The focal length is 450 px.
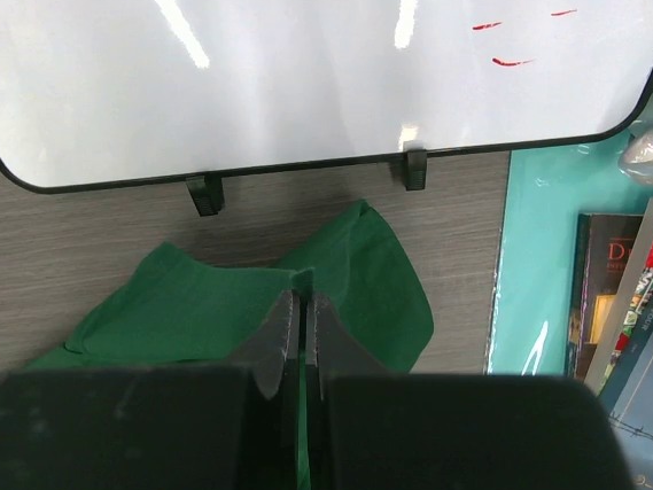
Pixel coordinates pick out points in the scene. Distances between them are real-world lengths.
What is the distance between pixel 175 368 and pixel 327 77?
24.9 centimetres

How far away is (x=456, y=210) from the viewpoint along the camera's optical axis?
331 mm

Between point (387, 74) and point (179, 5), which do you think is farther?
point (387, 74)

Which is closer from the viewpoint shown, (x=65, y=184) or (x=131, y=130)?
(x=131, y=130)

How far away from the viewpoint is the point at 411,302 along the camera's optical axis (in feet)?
1.01

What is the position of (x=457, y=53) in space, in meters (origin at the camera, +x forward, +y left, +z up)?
(0.255, -0.074, 0.108)

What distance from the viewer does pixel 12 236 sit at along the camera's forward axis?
32.8 centimetres

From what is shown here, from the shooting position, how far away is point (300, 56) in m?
0.25

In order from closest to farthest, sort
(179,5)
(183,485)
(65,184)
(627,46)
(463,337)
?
(183,485), (179,5), (627,46), (65,184), (463,337)

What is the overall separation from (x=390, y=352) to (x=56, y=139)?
0.26 m

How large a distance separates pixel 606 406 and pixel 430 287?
137 millimetres

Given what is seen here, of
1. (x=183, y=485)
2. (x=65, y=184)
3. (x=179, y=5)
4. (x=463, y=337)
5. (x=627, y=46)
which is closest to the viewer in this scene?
(x=183, y=485)

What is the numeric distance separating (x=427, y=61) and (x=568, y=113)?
100mm

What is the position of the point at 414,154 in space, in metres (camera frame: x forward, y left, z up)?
(0.292, -0.057, 0.058)

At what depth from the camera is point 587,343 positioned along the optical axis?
1.069 feet

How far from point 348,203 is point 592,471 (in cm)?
30.2

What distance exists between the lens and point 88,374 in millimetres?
34

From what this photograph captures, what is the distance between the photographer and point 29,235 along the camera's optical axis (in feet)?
1.08

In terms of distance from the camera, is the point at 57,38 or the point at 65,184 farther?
the point at 65,184

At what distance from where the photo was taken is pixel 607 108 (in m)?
0.28

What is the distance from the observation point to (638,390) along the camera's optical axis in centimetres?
29.3

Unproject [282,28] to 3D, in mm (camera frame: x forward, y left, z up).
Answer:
(241, 24, 117)

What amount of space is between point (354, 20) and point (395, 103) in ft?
0.18
